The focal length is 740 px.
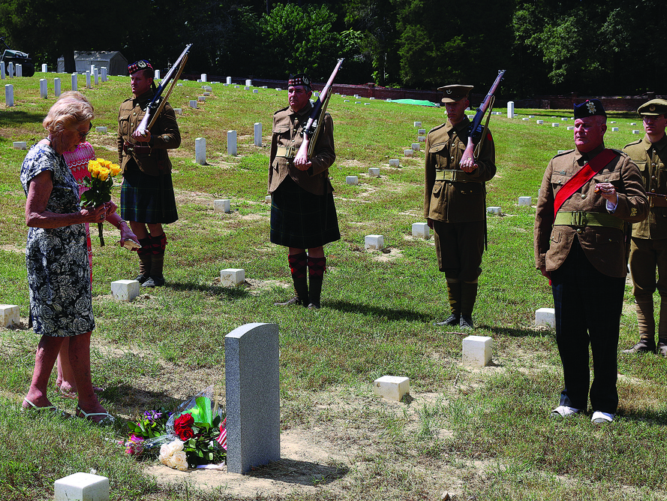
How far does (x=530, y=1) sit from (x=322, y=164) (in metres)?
40.6

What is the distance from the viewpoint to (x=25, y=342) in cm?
664

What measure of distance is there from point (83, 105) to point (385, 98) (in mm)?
39742

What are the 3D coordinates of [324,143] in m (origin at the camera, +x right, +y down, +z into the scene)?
(-0.10, -1.16, 7.95)

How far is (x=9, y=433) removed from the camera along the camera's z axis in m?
4.60

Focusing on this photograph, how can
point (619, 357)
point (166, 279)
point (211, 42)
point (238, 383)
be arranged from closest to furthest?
point (238, 383) → point (619, 357) → point (166, 279) → point (211, 42)

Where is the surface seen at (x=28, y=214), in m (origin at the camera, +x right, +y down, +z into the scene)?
(-1.93, -0.23, 4.63)

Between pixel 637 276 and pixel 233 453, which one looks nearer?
pixel 233 453

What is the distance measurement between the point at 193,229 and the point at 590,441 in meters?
8.40

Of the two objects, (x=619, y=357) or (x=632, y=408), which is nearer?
(x=632, y=408)

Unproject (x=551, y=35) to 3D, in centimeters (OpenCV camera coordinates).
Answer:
(1157, -1141, 3946)

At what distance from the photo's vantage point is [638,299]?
7.23m

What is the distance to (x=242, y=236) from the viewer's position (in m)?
11.8

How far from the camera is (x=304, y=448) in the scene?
493cm

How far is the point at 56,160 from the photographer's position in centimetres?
473

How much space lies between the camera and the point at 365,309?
819 cm

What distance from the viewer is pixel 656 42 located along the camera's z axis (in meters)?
39.1

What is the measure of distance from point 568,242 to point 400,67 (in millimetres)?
41625

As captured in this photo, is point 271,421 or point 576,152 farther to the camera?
point 576,152

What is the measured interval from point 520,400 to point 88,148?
12.4 feet

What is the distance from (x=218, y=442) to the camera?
4.70 meters

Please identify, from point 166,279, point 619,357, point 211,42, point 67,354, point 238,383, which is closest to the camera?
point 238,383

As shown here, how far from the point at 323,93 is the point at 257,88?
2595 cm
